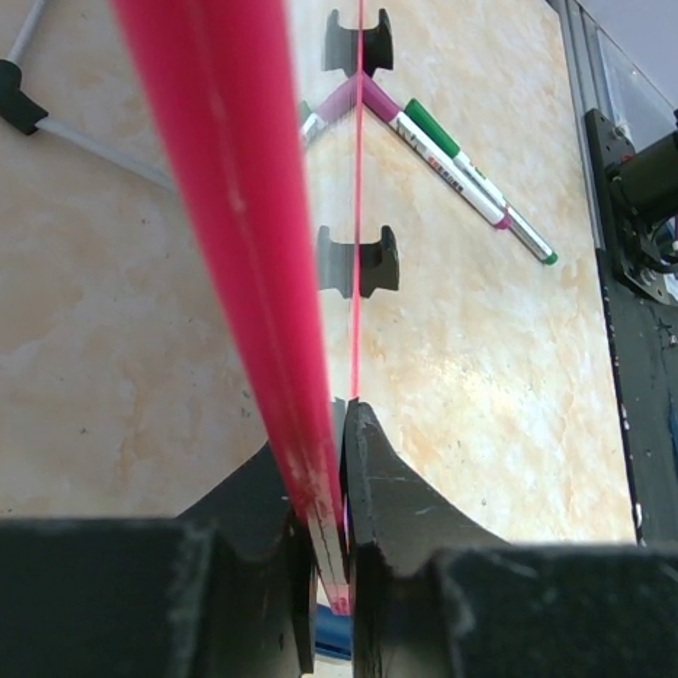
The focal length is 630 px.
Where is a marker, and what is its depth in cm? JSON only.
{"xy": [415, 111], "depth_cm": 36.7}
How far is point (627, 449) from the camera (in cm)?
39.4
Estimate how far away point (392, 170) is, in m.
0.342
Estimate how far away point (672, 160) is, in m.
0.494
